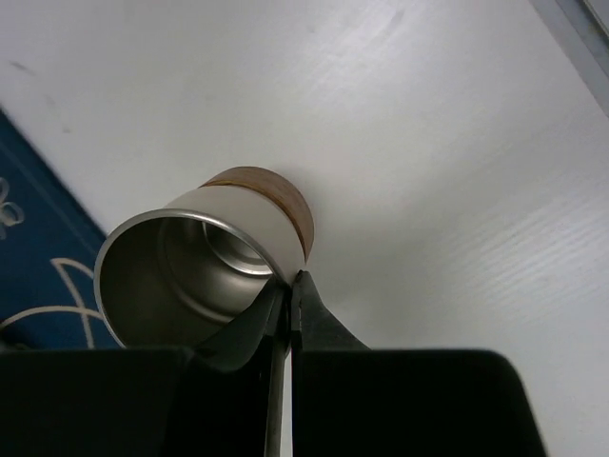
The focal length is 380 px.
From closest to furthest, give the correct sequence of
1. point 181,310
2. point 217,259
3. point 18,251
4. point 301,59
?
point 181,310
point 217,259
point 301,59
point 18,251

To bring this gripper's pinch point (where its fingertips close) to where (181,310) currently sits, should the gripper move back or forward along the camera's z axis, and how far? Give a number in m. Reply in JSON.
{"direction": "forward", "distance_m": 0.026}

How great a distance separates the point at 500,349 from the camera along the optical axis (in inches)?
9.34

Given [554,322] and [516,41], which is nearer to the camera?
[516,41]

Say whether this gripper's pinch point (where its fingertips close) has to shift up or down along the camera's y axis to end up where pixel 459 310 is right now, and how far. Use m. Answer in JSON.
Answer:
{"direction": "down", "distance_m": 0.031}

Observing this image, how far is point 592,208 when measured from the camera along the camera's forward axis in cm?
20.1

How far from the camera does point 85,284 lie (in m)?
0.316

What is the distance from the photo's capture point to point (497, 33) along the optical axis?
0.624 ft

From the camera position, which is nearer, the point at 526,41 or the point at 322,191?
the point at 526,41

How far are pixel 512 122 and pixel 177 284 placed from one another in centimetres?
19.2

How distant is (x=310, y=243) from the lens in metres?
0.215

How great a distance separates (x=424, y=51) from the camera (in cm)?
20.1

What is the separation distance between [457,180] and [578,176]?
0.061 m

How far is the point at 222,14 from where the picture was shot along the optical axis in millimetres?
223

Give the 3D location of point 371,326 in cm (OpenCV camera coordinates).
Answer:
(4.5, 6.5, 25.7)

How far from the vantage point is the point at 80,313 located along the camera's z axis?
328mm

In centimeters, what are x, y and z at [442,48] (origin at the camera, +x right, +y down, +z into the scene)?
(7.3, -9.7, 19.8)

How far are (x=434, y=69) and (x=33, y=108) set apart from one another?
0.933ft

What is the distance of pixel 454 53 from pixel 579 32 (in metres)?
0.057

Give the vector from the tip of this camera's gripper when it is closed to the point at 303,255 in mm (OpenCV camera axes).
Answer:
(4, -8, 22)

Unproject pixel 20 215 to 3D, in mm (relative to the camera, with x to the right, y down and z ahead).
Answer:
(-240, -13, 313)

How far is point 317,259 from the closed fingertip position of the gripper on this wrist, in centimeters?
10.5

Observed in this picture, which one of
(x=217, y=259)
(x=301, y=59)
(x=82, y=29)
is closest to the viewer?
(x=217, y=259)

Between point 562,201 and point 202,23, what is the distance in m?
0.233

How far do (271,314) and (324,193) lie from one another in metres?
0.150

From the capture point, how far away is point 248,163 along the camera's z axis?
0.808ft

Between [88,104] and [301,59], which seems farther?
[88,104]
